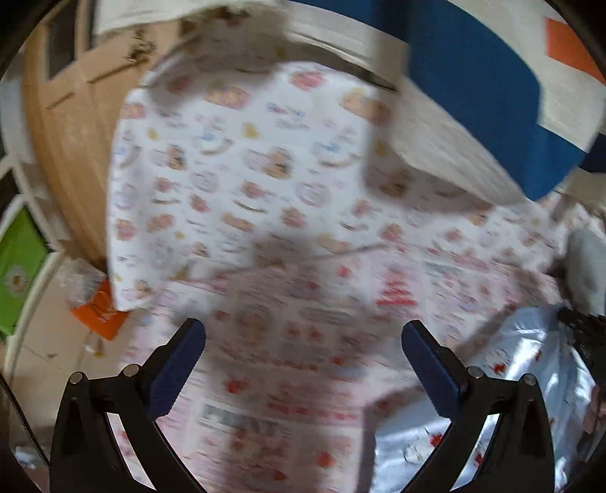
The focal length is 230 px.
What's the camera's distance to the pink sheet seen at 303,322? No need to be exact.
7 in.
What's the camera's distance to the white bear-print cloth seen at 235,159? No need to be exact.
9 in.
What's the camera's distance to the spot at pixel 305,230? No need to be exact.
11 in.
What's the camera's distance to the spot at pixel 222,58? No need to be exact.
7 in.
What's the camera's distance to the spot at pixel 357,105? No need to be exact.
7 in.
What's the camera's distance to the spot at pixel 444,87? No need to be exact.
3 in.
